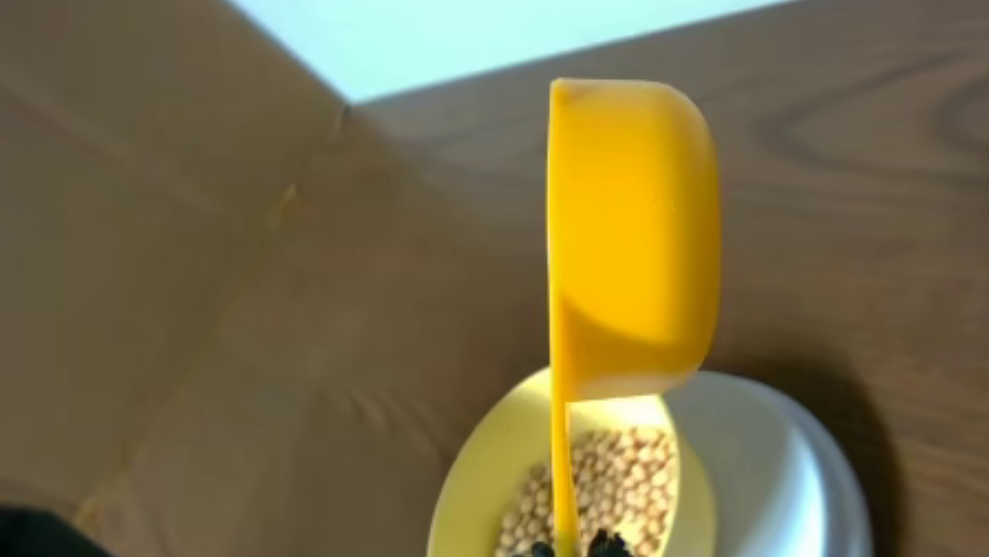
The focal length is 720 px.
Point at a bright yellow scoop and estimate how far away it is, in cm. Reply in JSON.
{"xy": [634, 175], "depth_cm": 11.7}
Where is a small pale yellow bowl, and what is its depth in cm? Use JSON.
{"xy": [506, 447], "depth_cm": 29.8}
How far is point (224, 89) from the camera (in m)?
0.861
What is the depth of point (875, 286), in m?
0.309
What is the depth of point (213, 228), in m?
0.886
